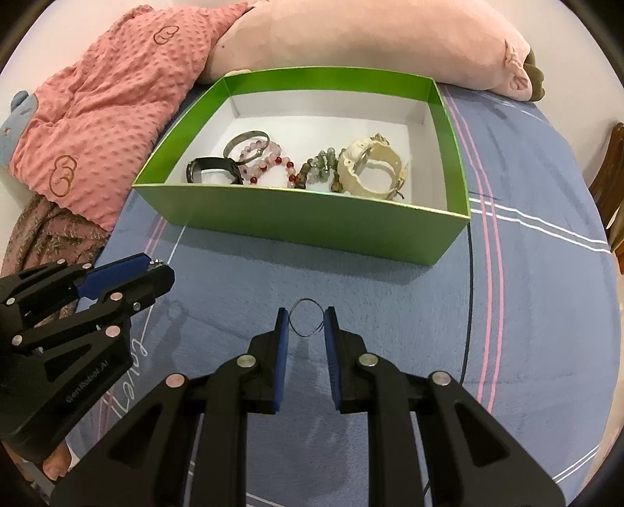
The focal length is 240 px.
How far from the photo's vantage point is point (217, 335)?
18.4 cm

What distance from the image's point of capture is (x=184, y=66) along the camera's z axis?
0.29 meters

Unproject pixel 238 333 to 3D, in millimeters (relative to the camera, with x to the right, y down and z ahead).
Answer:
(-57, 64, 183)

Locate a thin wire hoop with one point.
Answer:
(308, 301)

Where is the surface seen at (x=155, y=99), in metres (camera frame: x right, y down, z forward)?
(-0.274, -0.277, 0.297)

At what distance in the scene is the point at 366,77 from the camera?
0.723 ft

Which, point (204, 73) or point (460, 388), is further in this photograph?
point (204, 73)

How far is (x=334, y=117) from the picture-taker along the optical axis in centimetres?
28.0

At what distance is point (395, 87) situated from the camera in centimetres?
22.2

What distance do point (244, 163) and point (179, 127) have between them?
3.60 inches

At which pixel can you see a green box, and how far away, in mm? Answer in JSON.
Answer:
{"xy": [312, 222], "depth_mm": 171}

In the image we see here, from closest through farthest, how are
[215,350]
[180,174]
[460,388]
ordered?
[460,388], [215,350], [180,174]

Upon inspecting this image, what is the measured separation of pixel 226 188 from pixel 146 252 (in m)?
0.16

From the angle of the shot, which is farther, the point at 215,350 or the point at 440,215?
the point at 215,350

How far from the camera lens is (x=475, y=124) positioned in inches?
10.09

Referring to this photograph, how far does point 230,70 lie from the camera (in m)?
0.34

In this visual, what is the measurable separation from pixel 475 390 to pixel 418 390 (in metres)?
0.13

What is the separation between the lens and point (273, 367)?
80 millimetres

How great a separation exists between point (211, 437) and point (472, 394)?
19.0cm
